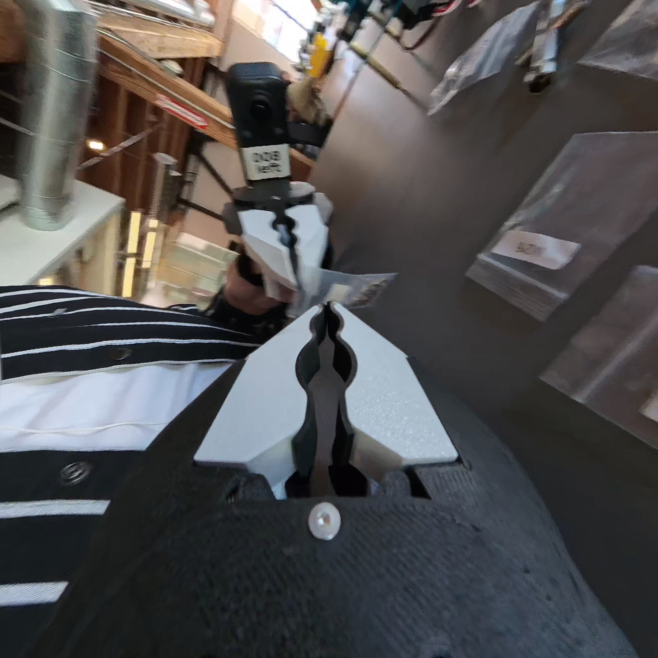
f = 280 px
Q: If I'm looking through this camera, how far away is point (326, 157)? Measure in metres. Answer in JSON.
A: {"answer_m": 0.456}
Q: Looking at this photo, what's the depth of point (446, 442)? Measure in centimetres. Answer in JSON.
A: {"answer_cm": 6.8}
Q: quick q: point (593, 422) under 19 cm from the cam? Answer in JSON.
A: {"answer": true}
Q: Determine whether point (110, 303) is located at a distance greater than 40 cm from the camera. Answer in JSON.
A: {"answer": false}
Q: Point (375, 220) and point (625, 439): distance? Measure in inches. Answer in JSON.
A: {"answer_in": 8.0}
